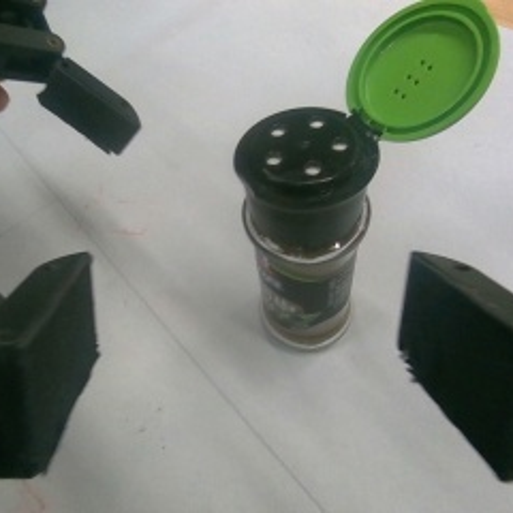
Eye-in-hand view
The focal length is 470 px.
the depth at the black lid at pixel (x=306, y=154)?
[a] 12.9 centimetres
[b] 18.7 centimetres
[a]
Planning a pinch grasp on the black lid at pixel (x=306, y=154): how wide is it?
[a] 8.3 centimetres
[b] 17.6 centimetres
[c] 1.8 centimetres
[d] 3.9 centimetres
[d]
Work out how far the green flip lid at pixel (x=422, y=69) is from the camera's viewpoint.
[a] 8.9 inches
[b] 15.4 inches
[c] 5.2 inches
[c]
